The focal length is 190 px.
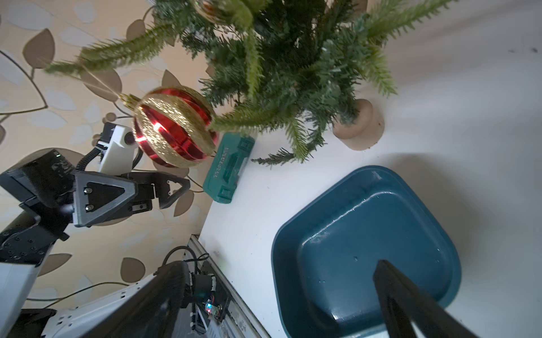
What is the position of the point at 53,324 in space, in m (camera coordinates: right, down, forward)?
(-0.464, 0.309, 0.396)

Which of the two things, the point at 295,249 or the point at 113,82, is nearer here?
the point at 295,249

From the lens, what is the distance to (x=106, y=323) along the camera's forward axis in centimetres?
6.1

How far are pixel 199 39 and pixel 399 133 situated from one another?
0.320 m

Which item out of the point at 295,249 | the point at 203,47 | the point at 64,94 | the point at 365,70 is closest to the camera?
the point at 365,70

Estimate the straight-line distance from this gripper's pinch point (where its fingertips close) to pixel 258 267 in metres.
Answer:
0.399

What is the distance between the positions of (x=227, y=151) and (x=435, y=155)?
0.609 meters

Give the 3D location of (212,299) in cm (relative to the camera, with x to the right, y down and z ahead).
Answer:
(-17.1, 33.8, 51.1)

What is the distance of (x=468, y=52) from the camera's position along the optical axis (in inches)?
10.98

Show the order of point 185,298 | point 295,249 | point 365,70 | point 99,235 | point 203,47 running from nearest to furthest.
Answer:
1. point 365,70
2. point 203,47
3. point 295,249
4. point 185,298
5. point 99,235

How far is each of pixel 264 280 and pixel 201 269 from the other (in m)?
0.314

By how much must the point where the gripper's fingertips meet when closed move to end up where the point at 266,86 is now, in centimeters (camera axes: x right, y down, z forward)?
(-0.9, -12.0, 8.4)

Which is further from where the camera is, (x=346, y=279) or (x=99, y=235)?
(x=99, y=235)

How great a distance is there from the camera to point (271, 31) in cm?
18.2

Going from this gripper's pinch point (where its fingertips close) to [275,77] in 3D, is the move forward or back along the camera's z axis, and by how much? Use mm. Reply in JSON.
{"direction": "forward", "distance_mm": 84}

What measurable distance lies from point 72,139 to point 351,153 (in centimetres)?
82.5

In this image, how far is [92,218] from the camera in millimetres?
262

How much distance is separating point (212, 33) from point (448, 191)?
0.330 metres

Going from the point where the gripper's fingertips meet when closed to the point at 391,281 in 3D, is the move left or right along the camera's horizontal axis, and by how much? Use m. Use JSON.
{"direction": "right", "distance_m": 0.047}

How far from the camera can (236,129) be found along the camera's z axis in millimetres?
159

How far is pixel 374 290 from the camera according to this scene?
26.6 centimetres

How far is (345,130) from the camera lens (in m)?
0.334

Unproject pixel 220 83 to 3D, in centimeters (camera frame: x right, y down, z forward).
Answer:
(-5.9, -8.3, 20.4)

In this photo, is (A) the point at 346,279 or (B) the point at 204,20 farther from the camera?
(A) the point at 346,279

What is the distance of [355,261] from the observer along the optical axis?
0.972 feet

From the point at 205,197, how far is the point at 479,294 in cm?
85.4

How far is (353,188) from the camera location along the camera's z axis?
0.999 feet
